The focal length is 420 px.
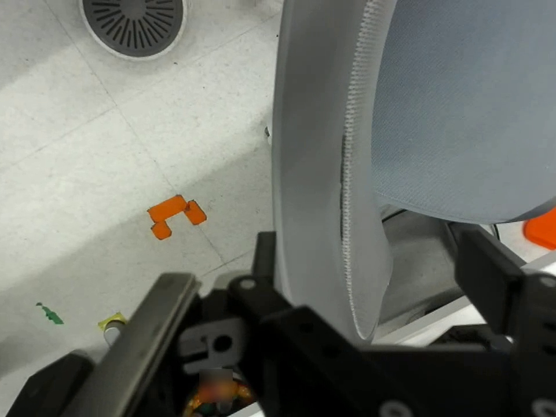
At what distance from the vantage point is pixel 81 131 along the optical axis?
112.2cm

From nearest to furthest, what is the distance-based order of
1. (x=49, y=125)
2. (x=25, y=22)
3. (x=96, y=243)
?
(x=25, y=22), (x=49, y=125), (x=96, y=243)

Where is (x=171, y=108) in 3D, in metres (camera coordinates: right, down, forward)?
(-0.275, -0.259, 1.113)

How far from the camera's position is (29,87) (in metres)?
1.076

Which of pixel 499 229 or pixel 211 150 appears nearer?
pixel 211 150

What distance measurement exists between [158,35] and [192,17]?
0.305ft

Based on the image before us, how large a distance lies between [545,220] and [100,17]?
1385mm

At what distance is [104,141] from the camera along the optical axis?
1134 mm

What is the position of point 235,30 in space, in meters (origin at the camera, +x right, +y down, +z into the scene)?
(-0.104, -0.439, 1.055)

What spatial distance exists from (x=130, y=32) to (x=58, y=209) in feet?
1.704

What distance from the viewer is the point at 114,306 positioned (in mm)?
1315

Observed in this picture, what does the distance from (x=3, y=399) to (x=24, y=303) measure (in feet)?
1.246

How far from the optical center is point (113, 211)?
1.206m

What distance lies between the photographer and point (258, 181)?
120.1cm

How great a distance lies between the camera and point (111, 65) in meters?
1.067

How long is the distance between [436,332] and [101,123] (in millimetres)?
936

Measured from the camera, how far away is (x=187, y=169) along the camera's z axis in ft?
3.856

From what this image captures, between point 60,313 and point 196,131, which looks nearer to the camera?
point 196,131

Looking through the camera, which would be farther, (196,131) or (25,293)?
(25,293)

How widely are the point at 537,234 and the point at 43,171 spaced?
1.469 m

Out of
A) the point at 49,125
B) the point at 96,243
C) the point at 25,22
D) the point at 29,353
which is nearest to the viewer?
the point at 25,22

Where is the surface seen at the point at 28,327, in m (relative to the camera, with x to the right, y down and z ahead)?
(-0.754, 0.361, 1.321)

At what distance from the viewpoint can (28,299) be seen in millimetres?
1287
